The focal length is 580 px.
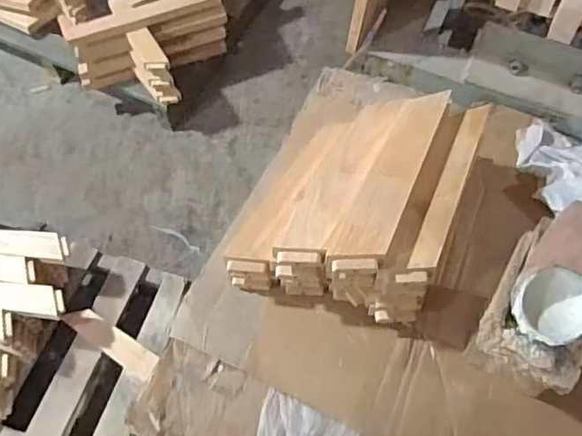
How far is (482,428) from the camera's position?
0.73 meters

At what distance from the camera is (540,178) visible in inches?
35.00

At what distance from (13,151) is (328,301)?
1.30 m

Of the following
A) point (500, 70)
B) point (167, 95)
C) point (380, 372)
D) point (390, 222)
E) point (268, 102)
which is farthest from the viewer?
point (268, 102)

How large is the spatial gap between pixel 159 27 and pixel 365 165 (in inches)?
41.16

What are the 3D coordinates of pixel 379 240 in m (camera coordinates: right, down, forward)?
(0.106, 0.027, 0.682)

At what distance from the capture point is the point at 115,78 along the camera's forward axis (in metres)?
1.68

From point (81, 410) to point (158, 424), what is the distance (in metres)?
0.71

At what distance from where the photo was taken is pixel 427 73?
0.96m

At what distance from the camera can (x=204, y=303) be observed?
0.81 m

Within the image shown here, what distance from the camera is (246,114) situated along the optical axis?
178.3 centimetres

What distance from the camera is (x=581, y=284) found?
0.63m

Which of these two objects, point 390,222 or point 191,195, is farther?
point 191,195

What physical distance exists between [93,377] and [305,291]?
2.587 feet

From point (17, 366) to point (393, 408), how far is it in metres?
0.94

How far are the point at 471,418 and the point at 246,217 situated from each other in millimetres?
404

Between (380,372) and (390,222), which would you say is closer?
(390,222)

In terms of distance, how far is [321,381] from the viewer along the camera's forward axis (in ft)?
2.53

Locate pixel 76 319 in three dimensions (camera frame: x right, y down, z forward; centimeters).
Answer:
(-51.0, 24.3, 138.6)

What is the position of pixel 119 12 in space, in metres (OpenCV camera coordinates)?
(-0.488, -0.586, 1.656)

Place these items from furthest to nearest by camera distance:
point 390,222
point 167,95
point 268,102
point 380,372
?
1. point 268,102
2. point 167,95
3. point 380,372
4. point 390,222

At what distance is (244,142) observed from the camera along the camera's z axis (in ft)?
5.70

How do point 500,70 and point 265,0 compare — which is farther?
point 265,0
